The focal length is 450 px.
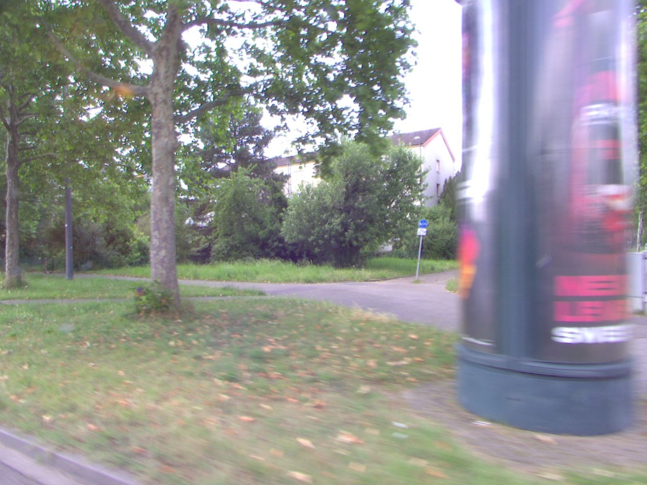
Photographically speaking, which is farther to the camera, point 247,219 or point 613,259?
point 247,219

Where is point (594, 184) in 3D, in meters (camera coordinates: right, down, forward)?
(2.17, -0.44, 3.83)

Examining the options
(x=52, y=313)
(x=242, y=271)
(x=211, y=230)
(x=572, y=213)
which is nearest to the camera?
(x=572, y=213)

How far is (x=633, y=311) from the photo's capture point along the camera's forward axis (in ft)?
13.0

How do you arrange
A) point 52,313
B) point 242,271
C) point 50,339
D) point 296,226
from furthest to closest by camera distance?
point 296,226 → point 242,271 → point 52,313 → point 50,339

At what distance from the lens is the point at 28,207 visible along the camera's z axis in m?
32.5

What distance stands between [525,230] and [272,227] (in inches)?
1127

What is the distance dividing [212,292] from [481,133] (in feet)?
42.4

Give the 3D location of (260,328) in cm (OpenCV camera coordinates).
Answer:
(-117, 151, 819)

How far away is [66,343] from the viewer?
22.0ft

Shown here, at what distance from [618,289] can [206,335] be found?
552 cm

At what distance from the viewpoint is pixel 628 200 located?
13.1 ft

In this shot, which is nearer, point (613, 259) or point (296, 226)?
point (613, 259)

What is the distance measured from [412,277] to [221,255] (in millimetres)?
13272

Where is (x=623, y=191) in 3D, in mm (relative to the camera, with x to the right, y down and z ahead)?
(2465, -400, 3937)

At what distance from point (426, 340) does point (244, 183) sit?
2716 cm

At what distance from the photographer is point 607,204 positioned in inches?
152

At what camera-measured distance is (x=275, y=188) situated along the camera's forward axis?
34660mm

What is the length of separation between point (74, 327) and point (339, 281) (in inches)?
584

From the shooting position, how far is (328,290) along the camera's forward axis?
57.5 ft

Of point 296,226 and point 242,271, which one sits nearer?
point 242,271

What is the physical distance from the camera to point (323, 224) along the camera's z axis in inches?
1094

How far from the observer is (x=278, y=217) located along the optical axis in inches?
1346
